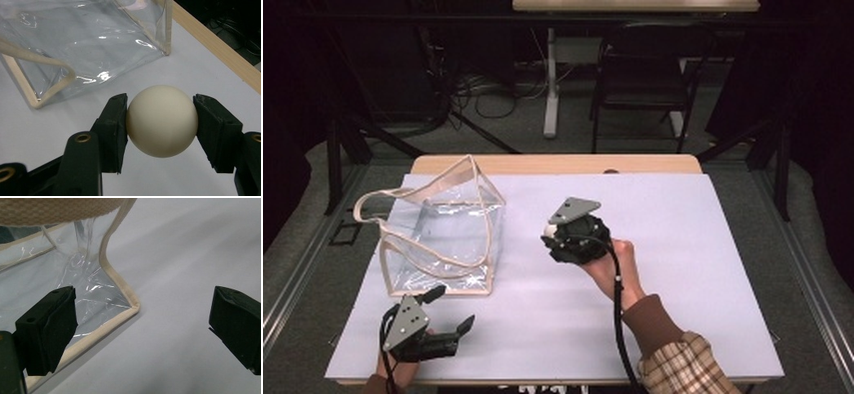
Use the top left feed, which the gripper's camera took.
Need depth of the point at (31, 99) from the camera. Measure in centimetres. 24.4 centimetres.
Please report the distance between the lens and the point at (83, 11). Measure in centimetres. 37.6 centimetres.
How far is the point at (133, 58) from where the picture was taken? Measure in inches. 12.6 inches.
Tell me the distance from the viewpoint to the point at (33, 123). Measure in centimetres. 23.4 centimetres.
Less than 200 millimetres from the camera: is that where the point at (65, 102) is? No.
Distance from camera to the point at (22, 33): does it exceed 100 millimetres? Yes.
